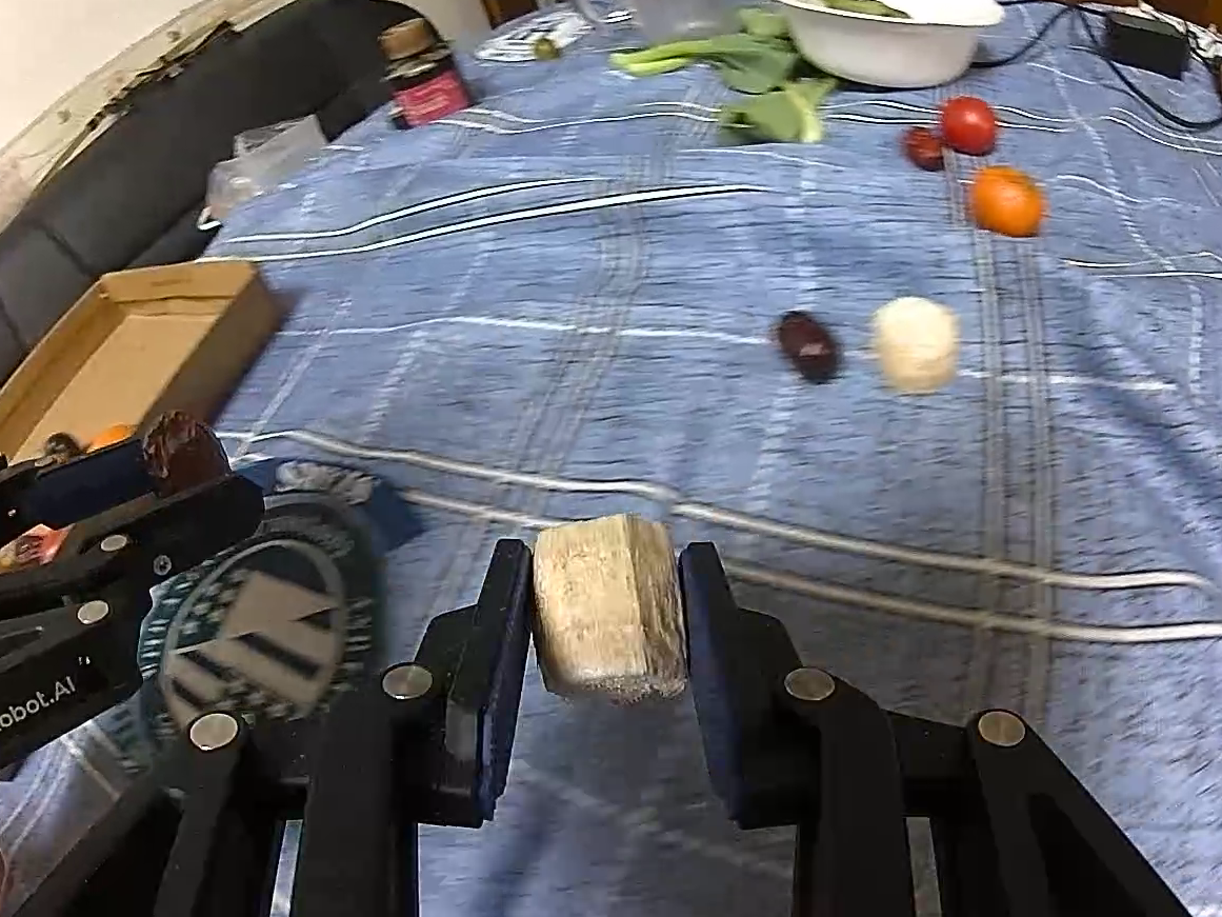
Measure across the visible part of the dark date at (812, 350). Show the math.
Physical span ~ 2.6 cm
Edge pixels: (779, 317), (837, 375)
Span in the image = sqrt((837 - 779)**2 + (375 - 317)**2) = 82 px
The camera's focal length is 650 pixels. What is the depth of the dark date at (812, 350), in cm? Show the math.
Distance from the camera = focal length * physical span / span in the image = 650 * 2.6 / 82 = 20.6 cm
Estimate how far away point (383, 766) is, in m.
0.062
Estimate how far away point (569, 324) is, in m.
0.254
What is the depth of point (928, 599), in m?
0.143
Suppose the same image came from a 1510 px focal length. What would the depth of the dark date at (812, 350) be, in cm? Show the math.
Distance from the camera = focal length * physical span / span in the image = 1510 * 2.6 / 82 = 47.9 cm
